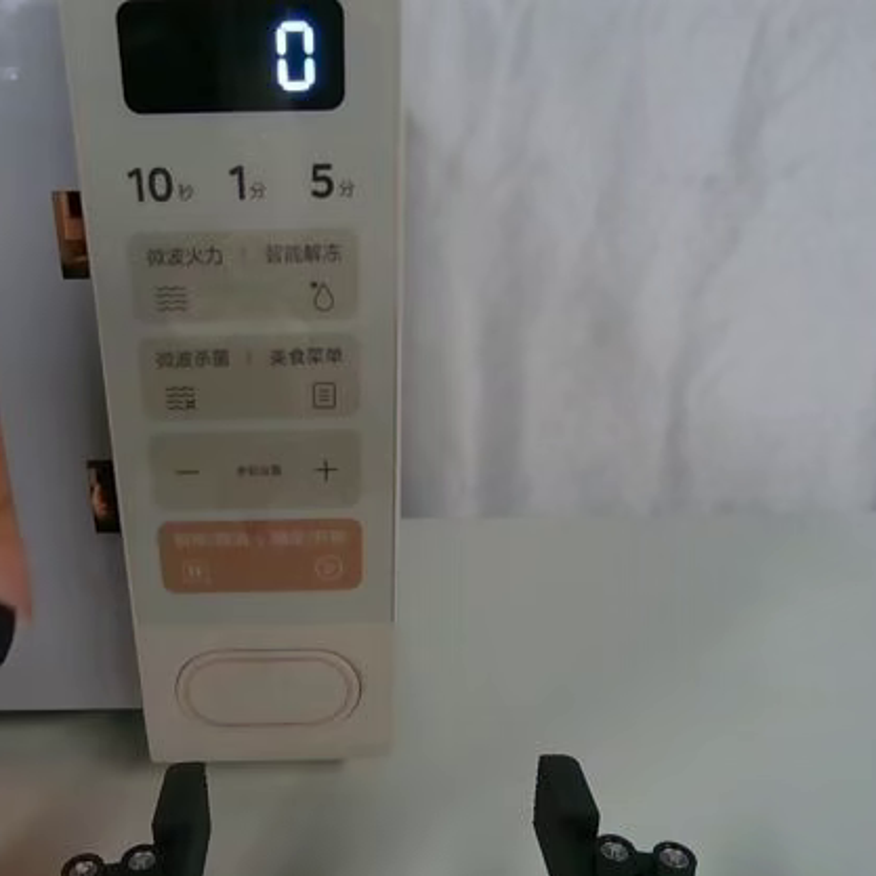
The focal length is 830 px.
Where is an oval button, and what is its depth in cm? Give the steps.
Pixel: (269, 692)
Edge pixels: (177, 689), (360, 689)
Size in the image = 360 − 177 = 183 px
Real size ≈ 5.8 cm
Distance = focal length × real size ÷ size in the image = 830 × 5.8 ÷ 183 = 26.3 cm
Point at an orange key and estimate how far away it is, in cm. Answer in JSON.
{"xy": [261, 557], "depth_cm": 24.4}
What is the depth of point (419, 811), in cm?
26.9
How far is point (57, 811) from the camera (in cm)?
26.8
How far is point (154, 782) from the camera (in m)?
0.28
